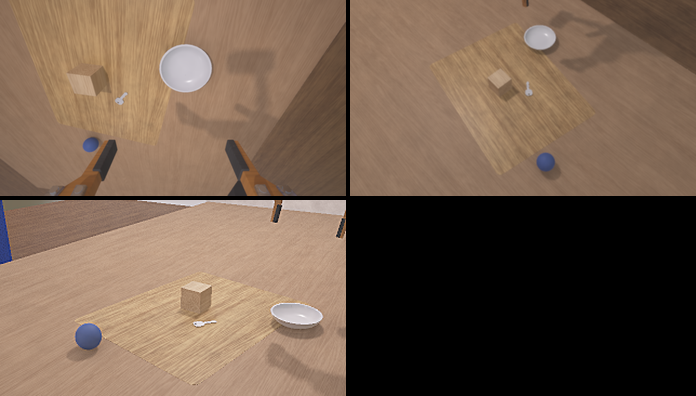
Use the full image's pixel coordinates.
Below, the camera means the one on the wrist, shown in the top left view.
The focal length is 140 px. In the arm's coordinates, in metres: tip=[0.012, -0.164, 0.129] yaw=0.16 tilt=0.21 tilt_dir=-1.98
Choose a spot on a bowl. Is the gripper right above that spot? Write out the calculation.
Bowl: at (185, 68)
Going straight down, the gripper lands at: (182, 66)
Gap right in the picture ≈ 0.006 m
Gap up in the picture ≈ -0.005 m
Picture right, in the arm's axes = (cos(yaw), sin(yaw)) = (cos(0.16), sin(0.16)) = (0.987, 0.159)
Picture up, in the arm's axes = (-sin(yaw), cos(yaw)) = (-0.159, 0.987)
Move = gap right · picture right + gap up · picture up = 0.006 · (0.987, 0.159) + (-0.005) · (-0.159, 0.987) = (0.007, -0.004) m
Target = tip + move = (0.012, -0.164) + (0.007, -0.004) = (0.019, -0.168) m
Distance to move = √(0.007² + (-0.004)²) = 0.008 m
Lined up (within 0.02 m)? 0.008 < 0.02, so yes
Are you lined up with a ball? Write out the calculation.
Ball: at (90, 144)
Going straight down, the gripper lands at: (182, 66)
Gap right in the picture ≈ -0.252 m
Gap up in the picture ≈ -0.247 m
Picture right, in the arm's axes = (cos(yaw), sin(yaw)) = (cos(0.16), sin(0.16)) = (0.987, 0.159)
Picture up, in the arm's axes = (-sin(yaw), cos(yaw)) = (-0.159, 0.987)
Move = gap right · picture right + gap up · picture up = -0.252 · (0.987, 0.159) + (-0.247) · (-0.159, 0.987) = (-0.209, -0.284) m
Target = tip + move = (0.012, -0.164) + (-0.209, -0.284) = (-0.197, -0.448) m
Distance to move = √((-0.209)² + (-0.284)²) = 0.353 m
Lined up (within 0.02 m)? 0.353 ≥ 0.02, so no
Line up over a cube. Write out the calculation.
Cube: at (87, 79)
Going straight down, the gripper lands at: (182, 66)
Gap right in the picture ≈ -0.169 m
Gap up in the picture ≈ -0.018 m
Picture right, in the arm's axes = (cos(yaw), sin(yaw)) = (cos(0.16), sin(0.16)) = (0.987, 0.159)
Picture up, in the arm's axes = (-sin(yaw), cos(yaw)) = (-0.159, 0.987)
Move = gap right · picture right + gap up · picture up = -0.169 · (0.987, 0.159) + (-0.018) · (-0.159, 0.987) = (-0.164, -0.045) m
Target = tip + move = (0.012, -0.164) + (-0.164, -0.045) = (-0.152, -0.209) m
Distance to move = √((-0.164)² + (-0.045)²) = 0.170 m
Lined up already (within 0.02 m)? 0.170 ≥ 0.02, so no
